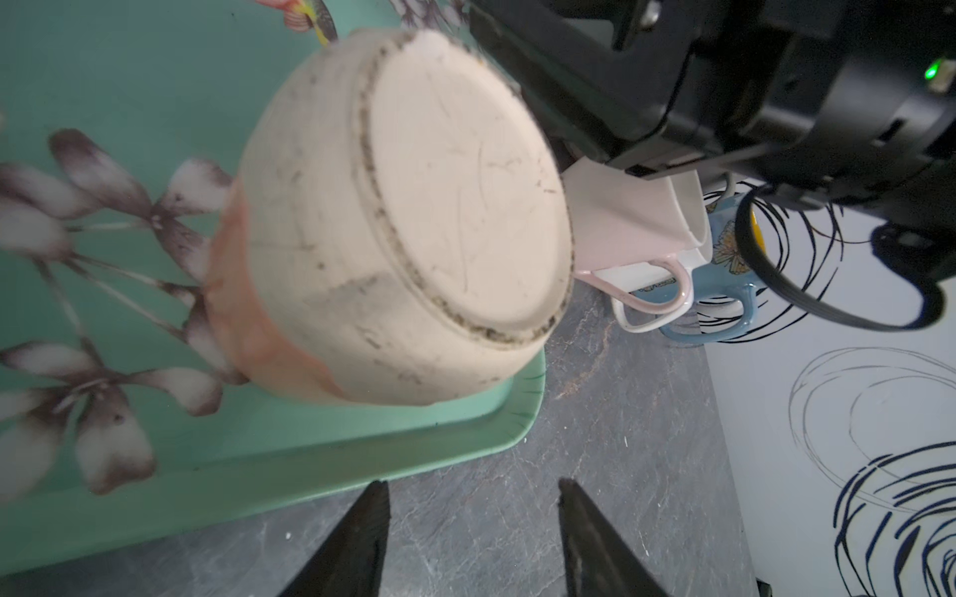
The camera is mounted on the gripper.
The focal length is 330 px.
If this photo were rotated 90 degrees clockwise, would the handle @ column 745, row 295 end up nearer the bottom or top? Answer: bottom
Would the mug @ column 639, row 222 need a longer hook than the handle to pull it in to the camera? Answer: no
